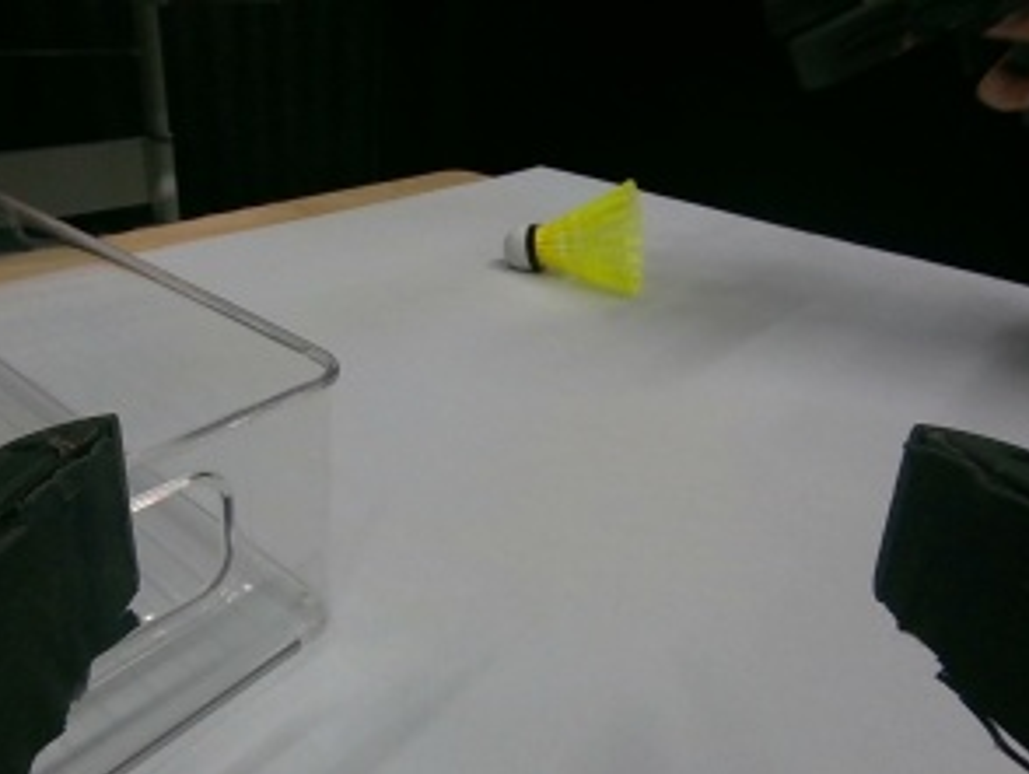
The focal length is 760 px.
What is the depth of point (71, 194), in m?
1.747
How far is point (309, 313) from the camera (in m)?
0.388
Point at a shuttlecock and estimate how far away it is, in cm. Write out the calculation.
Pixel: (586, 243)
Endpoints: (505, 238), (642, 238)
Apparent size = 642 - 505 = 137 px
True size: about 8.2 cm
Depth = focal length * true size / apparent size = 760 * 8.2 / 137 = 45.5 cm
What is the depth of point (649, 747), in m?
0.183
